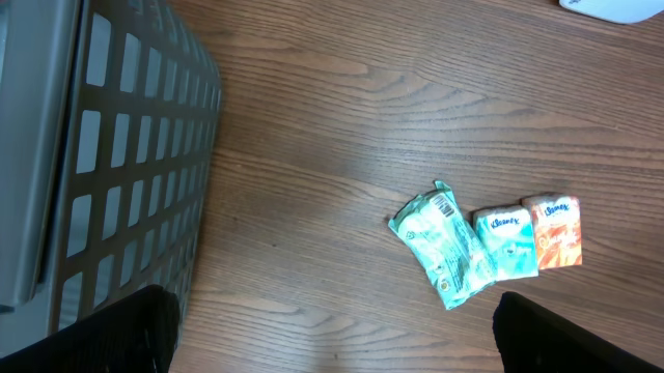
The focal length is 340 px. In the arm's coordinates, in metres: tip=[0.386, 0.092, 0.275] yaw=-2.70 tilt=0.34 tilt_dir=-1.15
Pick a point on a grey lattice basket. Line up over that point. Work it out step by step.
Grey lattice basket: pixel (141, 110)
Where the gripper would land: (331, 188)
Offset right in the picture ≈ -0.098 m
Offset up in the picture ≈ 0.064 m
Picture right, in the arm's axes = (cos(yaw), sin(yaw)) = (cos(-2.70), sin(-2.70)) = (-0.904, -0.427)
Picture up, in the arm's axes = (-sin(yaw), cos(yaw)) = (0.427, -0.904)
Move = offset right * picture right + offset up * picture up = -0.098 * (-0.904, -0.427) + 0.064 * (0.427, -0.904) = (0.116, -0.016) m
New position = tip + move = (0.386, 0.092) + (0.116, -0.016) = (0.502, 0.076) m
Length of the move = sqrt(0.116^2 + (-0.016)^2) = 0.117 m
Lined up before moving (within 0.02 m)? 0.117 >= 0.02, so no
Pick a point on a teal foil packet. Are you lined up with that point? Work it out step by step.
Teal foil packet: pixel (430, 226)
Where the gripper would land: (331, 188)
Offset right in the picture ≈ 0.105 m
Offset up in the picture ≈ -0.037 m
Picture right, in the arm's axes = (cos(yaw), sin(yaw)) = (cos(-2.70), sin(-2.70)) = (-0.904, -0.427)
Picture up, in the arm's axes = (-sin(yaw), cos(yaw)) = (0.427, -0.904)
Move = offset right * picture right + offset up * picture up = 0.105 * (-0.904, -0.427) + (-0.037) * (0.427, -0.904) = (-0.111, -0.011) m
New position = tip + move = (0.386, 0.092) + (-0.111, -0.011) = (0.275, 0.081) m
Length of the move = sqrt((-0.111)^2 + (-0.011)^2) = 0.112 m
Lined up (within 0.02 m)? 0.112 >= 0.02, so no
